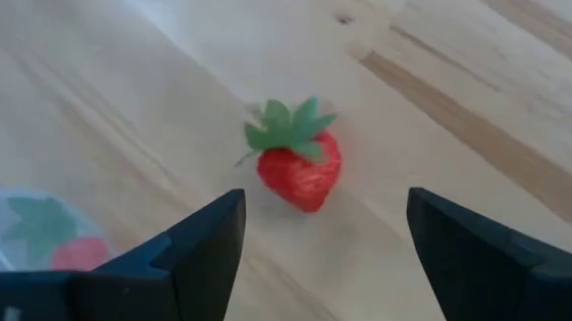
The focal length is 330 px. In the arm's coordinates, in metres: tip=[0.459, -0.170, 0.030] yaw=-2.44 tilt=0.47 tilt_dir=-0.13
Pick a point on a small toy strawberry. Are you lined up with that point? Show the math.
Small toy strawberry: pixel (300, 160)
Where the gripper would land: (347, 186)
Error right in the image ≈ -0.017 m
Error up in the image ≈ 0.011 m
Image right, in the arm's axes = (cos(yaw), sin(yaw)) = (cos(-2.44), sin(-2.44)) = (-0.764, -0.645)
Image up, in the arm's axes = (-sin(yaw), cos(yaw)) = (0.645, -0.764)
Move = error right × image right + error up × image up = -0.017 × (-0.764, -0.645) + 0.011 × (0.645, -0.764) = (0.020, 0.003) m
New position = tip + move = (0.459, -0.170) + (0.020, 0.003) = (0.479, -0.167) m
Distance to move = √(0.020² + 0.003²) = 0.02022 m
Lined up (within 0.02 m)? 0.02022 ≥ 0.02, so no
